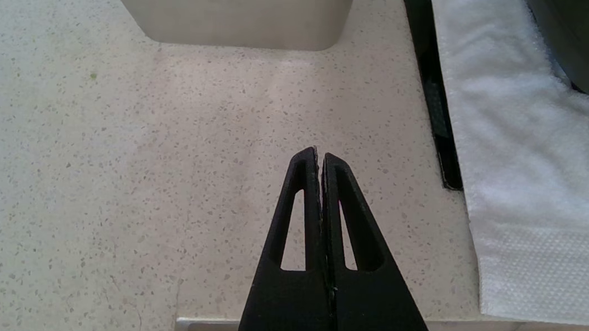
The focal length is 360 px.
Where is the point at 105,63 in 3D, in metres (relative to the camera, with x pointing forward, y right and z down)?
(0.367, -0.195, -0.105)

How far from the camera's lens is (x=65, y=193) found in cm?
30.1

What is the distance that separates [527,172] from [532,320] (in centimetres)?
11.7

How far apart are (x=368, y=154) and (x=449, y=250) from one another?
0.102m

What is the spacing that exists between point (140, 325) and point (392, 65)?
325mm

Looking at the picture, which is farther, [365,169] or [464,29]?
[464,29]

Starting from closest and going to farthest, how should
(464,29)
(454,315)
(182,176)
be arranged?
(454,315)
(182,176)
(464,29)

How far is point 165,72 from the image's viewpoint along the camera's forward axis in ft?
1.190

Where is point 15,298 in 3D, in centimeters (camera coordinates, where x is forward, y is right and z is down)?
(26.1, -21.3, 10.2)

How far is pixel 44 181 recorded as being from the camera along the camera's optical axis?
1.005ft

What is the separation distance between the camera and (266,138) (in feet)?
1.080

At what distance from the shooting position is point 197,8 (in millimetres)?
321

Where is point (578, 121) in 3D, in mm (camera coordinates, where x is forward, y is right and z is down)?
(323, 246, -38)

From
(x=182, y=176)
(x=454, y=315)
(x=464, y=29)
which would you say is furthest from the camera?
(x=464, y=29)

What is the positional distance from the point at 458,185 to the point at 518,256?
0.226 ft

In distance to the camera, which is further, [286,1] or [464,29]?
[464,29]

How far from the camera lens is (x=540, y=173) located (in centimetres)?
30.3

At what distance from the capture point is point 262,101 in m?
0.348

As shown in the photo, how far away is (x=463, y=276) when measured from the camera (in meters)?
0.275

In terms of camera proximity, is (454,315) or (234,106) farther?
(234,106)

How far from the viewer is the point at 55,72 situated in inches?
14.20

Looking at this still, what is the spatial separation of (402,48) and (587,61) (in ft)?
0.503

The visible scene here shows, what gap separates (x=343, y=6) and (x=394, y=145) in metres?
0.128
